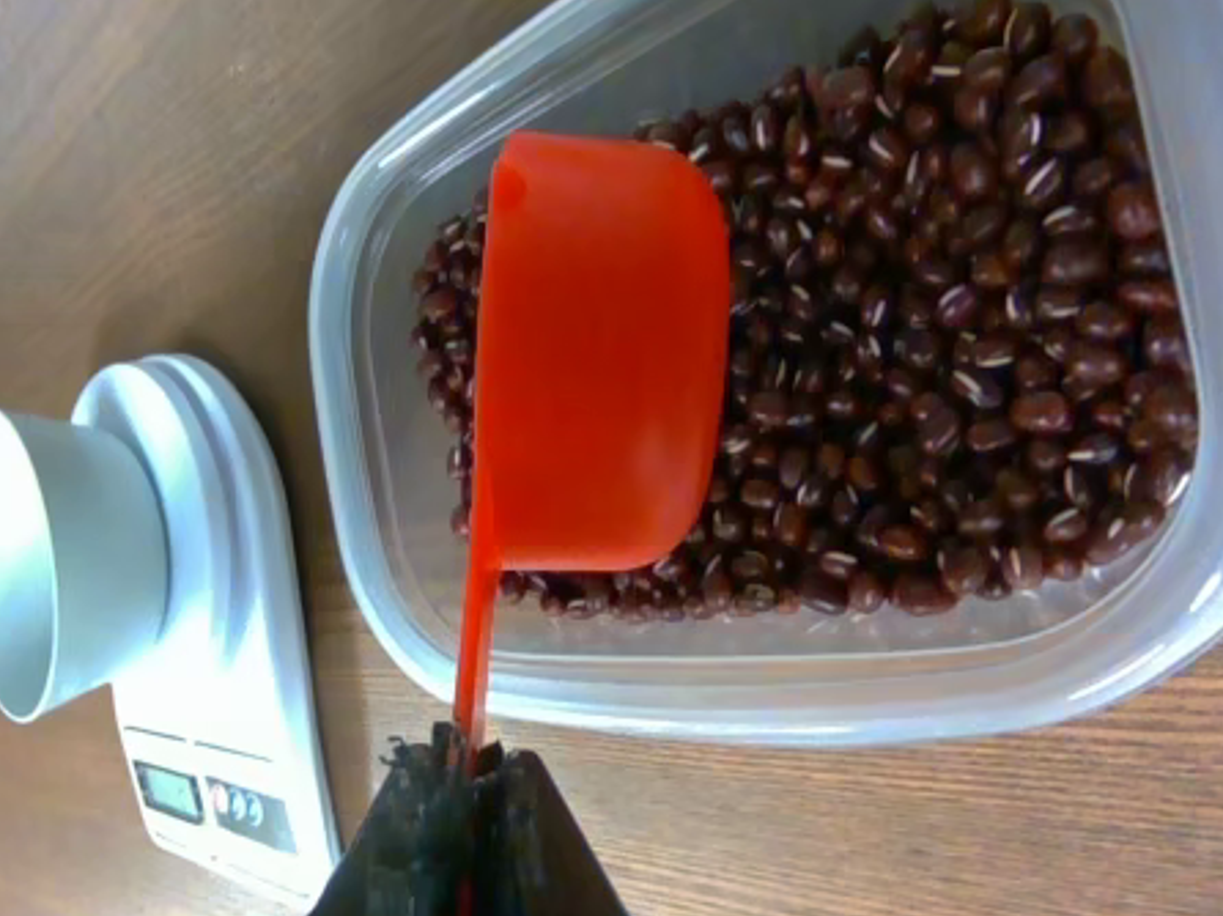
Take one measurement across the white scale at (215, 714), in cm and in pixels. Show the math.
Real size ≈ 21.7 cm
Edges: (162, 358), (243, 881)
Size in the image = √((243 - 162)² + (881 - 358)²) = 529 px
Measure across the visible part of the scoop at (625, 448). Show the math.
Real size ≈ 2.8 cm
Edges: (476, 439), (708, 454)
Size in the image = √((708 - 476)² + (454 - 439)²) = 232 px
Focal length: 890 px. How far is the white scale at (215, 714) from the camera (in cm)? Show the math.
Depth = focal length × real size / size in the image = 890 × 21.7 / 529 = 36.5 cm
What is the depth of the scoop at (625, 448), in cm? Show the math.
Depth = focal length × real size / size in the image = 890 × 2.8 / 232 = 10.7 cm
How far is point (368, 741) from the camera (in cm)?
32.2
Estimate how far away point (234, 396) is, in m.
0.35
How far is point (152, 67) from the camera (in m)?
0.41
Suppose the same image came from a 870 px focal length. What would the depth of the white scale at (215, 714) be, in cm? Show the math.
Depth = focal length × real size / size in the image = 870 × 21.7 / 529 = 35.7 cm
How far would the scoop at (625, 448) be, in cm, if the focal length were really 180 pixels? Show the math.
Depth = focal length × real size / size in the image = 180 × 2.8 / 232 = 2.2 cm
